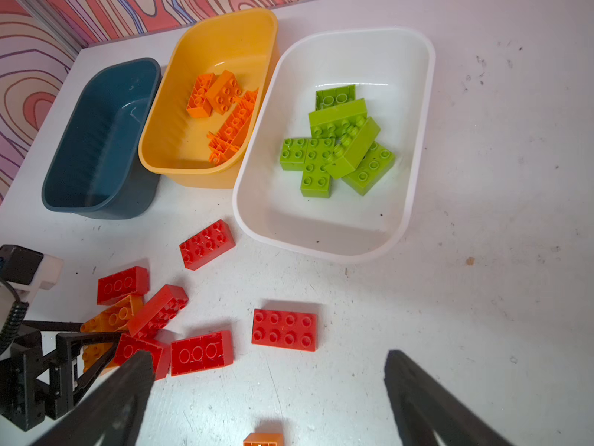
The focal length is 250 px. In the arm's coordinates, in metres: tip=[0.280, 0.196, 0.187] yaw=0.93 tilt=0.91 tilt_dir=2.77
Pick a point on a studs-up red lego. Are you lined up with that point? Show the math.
Studs-up red lego: at (283, 335)
Going straight down, the gripper lands at: (319, 345)
Offset right in the image ~ -0.032 m
Offset up in the image ~ 0.009 m
Image right, in the arm's axes = (cos(yaw), sin(yaw)) = (cos(0.93), sin(0.93)) = (0.598, 0.802)
Image up, in the arm's axes = (-sin(yaw), cos(yaw)) = (-0.802, 0.598)
Move = offset right * image right + offset up * image up = -0.032 * (0.598, 0.802) + 0.009 * (-0.802, 0.598) = (-0.026, -0.020) m
Target = tip + move = (0.280, 0.196) + (-0.026, -0.020) = (0.254, 0.176) m
Distance to move = sqrt((-0.026)**2 + (-0.020)**2) = 0.033 m
Lined up (within 0.02 m)? 0.033 >= 0.02, so no
